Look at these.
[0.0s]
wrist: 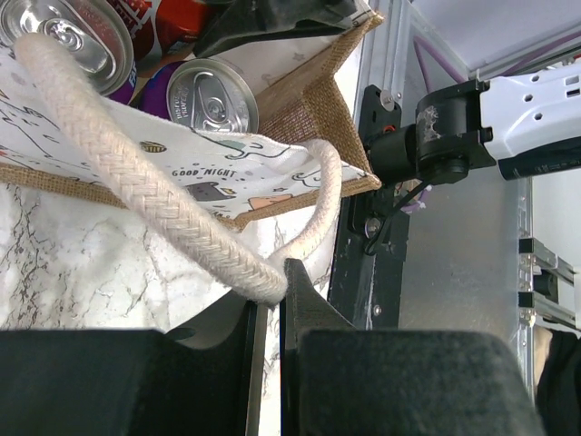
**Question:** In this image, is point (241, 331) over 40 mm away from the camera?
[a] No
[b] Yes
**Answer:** [b]

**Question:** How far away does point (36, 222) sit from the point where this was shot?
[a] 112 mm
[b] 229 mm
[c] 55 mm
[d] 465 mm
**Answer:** [b]

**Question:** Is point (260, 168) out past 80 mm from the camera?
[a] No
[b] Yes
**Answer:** [b]

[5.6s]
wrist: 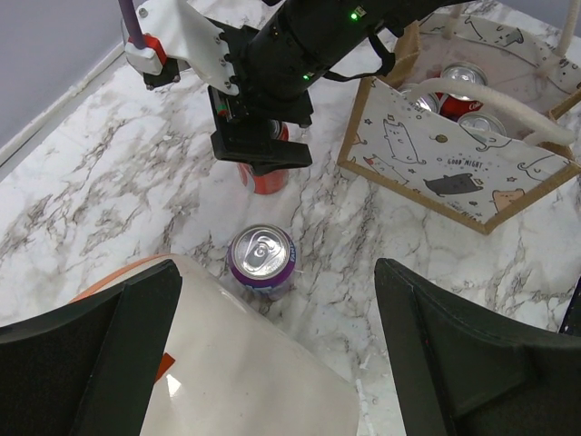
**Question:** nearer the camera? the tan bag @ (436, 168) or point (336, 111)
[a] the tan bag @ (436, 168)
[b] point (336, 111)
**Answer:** [a]

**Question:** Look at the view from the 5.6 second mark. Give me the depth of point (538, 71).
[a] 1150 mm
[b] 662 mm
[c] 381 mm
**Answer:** [c]

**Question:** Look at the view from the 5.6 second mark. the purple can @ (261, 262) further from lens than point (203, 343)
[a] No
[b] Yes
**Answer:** [b]

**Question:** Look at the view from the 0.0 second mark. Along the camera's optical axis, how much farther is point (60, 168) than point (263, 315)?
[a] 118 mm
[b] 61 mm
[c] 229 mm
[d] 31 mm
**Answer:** [a]

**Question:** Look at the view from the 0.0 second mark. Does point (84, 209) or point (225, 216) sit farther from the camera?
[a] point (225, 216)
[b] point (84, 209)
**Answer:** [a]

